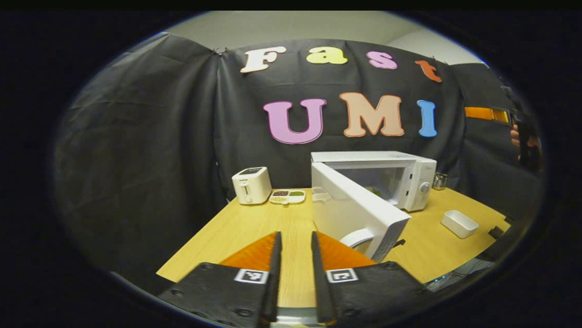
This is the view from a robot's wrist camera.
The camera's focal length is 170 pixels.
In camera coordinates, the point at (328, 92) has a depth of 74 centimeters.
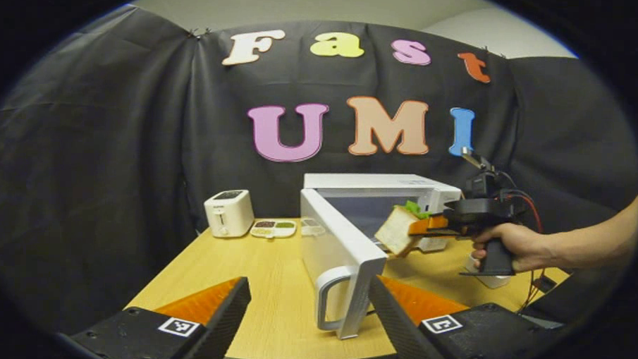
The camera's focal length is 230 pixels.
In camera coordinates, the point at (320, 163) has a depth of 88 centimeters.
